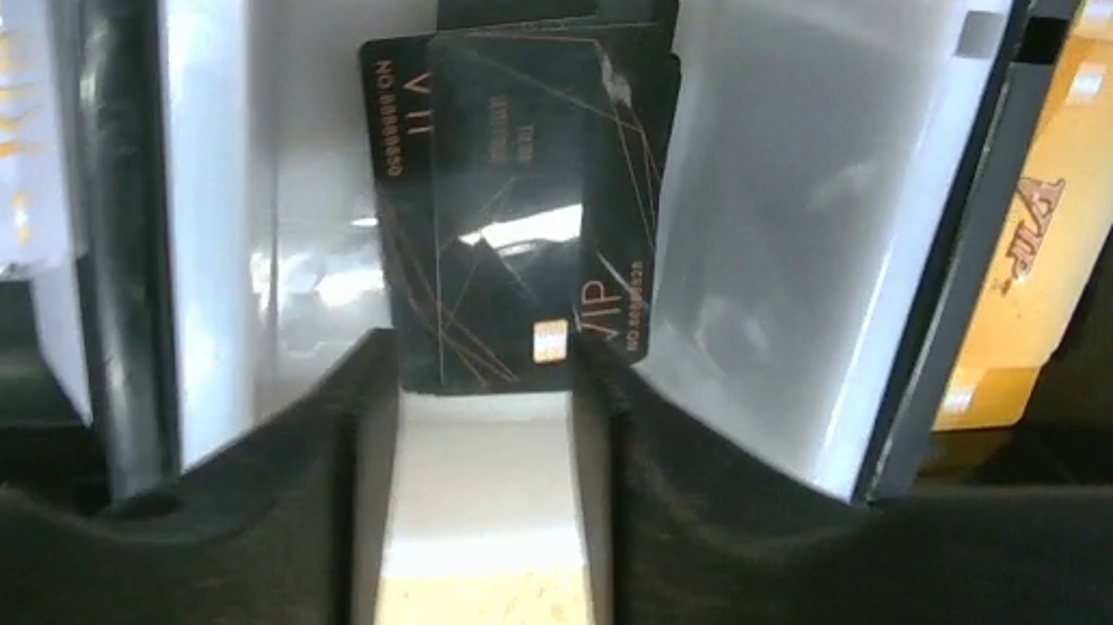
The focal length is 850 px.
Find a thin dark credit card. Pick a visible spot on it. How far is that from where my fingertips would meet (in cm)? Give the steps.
Where the fingertips would meet: pixel (485, 348), depth ≈ 15.0 cm
Thin dark credit card: pixel (513, 96), depth ≈ 18.5 cm
Ahead = object depth - fingertip depth = 18.5 - 15.0 = 3.5 cm
Right of the fingertips ≈ 0.6 cm
Down from the fingertips ≈ -5.1 cm
Straight-line distance = √(ahead² + right² + down²) = √(3.5² + 0.6² + (-5.1)²) = 6.2 cm
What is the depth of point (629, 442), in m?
0.09
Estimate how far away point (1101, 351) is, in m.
0.23
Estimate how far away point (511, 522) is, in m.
0.20
